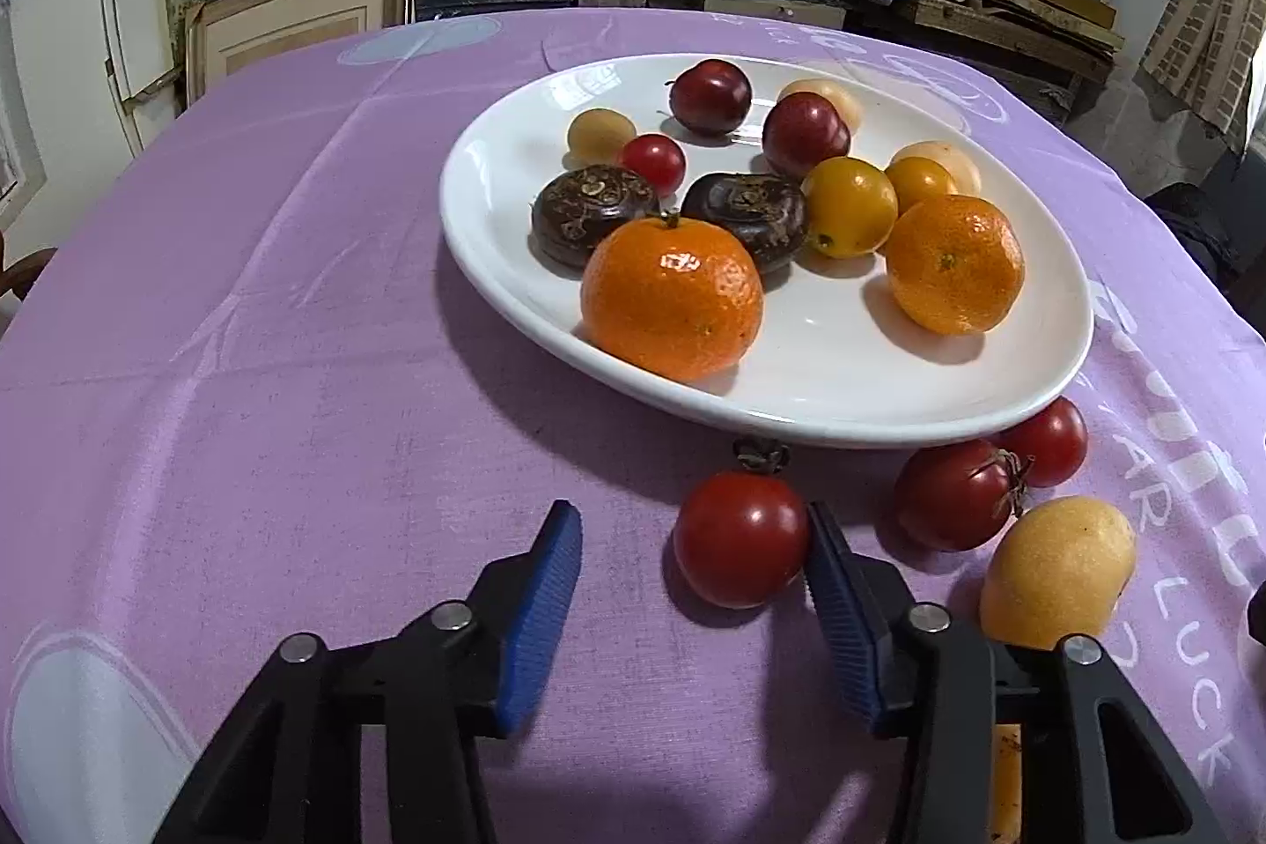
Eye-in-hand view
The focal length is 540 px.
Is it untrue that the yellow fruit at column 1056, row 573 is not right of the red tomato at column 741, row 538?
[1] no
[2] yes
Answer:
[2] yes
Would a gripper nudging the white oval plate at column 911, row 384 straight to the image's vertical midline push it left or right?
[1] right
[2] left
Answer:
[2] left
If x runs from the photo's left edge rightward, is the yellow fruit at column 1056, row 573's x minus the red tomato at column 741, row 538's x negative?
[1] no
[2] yes
Answer:
[1] no
In a top-bottom mirrored copy of this photo, which side shows the white oval plate at column 911, row 384, right or left?
[1] right
[2] left
Answer:
[1] right
